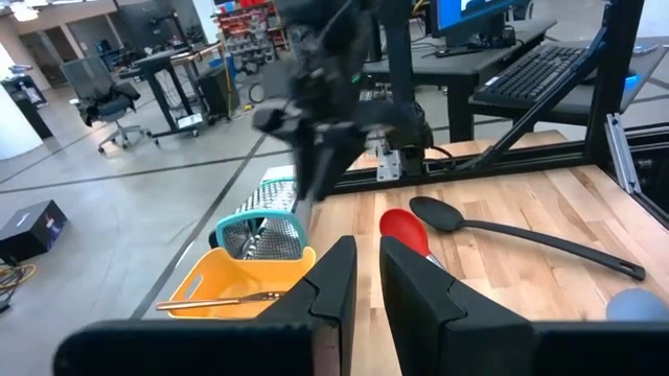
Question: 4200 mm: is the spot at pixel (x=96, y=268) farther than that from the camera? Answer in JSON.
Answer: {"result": false}

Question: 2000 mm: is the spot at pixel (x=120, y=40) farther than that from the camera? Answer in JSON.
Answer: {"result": true}

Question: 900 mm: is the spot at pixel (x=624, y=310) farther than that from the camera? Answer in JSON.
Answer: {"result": false}

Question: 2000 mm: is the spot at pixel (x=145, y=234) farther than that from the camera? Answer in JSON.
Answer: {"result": true}

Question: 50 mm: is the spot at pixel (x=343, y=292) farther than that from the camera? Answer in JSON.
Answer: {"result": true}

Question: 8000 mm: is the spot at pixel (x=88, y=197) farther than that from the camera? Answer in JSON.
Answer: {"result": false}

